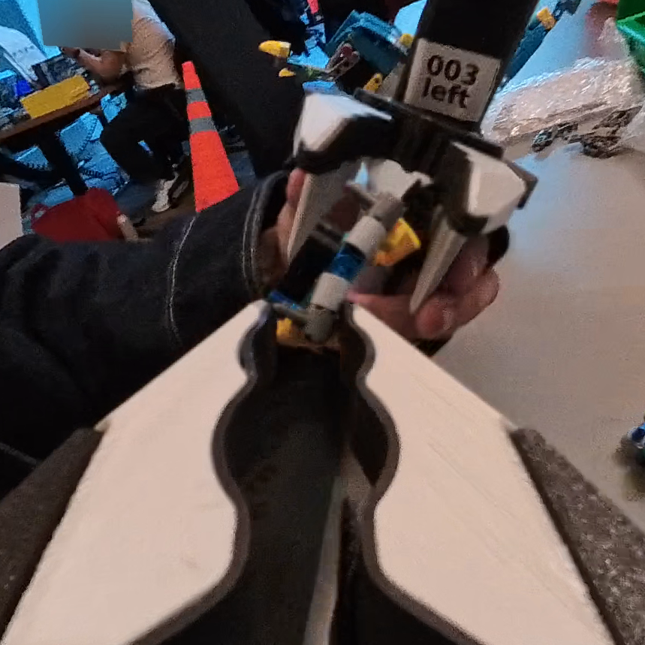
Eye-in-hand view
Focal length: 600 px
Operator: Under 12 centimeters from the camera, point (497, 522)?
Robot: Yes.
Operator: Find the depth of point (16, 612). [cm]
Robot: Estimated at 6.4 centimeters.
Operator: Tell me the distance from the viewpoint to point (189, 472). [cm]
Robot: Around 8.4 centimeters.
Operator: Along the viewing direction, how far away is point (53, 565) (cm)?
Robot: I'd estimate 7.0 centimeters.
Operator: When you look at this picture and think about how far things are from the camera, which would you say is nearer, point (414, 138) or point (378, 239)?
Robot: Point (378, 239) is in front.
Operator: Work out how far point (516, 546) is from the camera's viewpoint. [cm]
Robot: That's 7.4 centimeters.
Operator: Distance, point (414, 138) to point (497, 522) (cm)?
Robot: 21.3 centimeters or so.
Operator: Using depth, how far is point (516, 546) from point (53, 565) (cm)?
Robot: Roughly 5.7 centimeters in a straight line.
